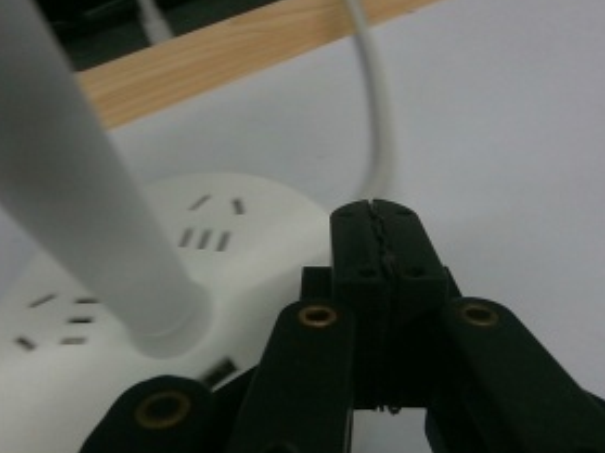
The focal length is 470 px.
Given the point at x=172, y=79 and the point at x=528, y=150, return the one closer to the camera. the point at x=528, y=150
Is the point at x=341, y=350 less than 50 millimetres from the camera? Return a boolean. false
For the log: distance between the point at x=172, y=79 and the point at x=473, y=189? 194 millimetres
